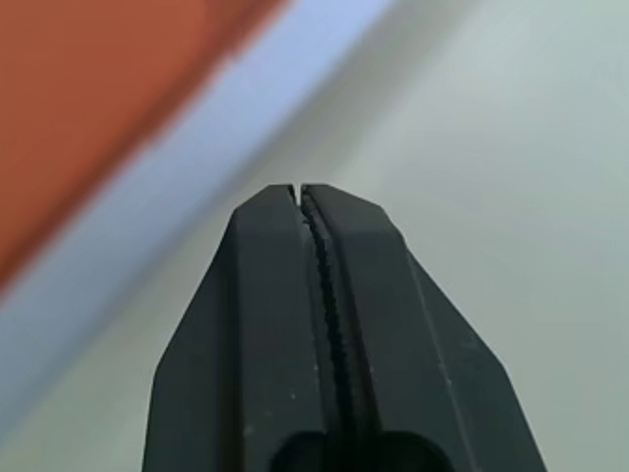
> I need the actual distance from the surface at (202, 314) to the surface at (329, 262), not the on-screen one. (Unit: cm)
1.4 centimeters.
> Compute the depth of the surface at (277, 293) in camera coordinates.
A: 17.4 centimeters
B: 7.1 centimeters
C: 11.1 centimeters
B
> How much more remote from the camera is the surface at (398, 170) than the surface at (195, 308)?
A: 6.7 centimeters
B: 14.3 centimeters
A
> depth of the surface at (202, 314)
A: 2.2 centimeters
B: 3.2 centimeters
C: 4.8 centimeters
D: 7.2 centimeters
D
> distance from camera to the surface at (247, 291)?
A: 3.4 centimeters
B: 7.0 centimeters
B
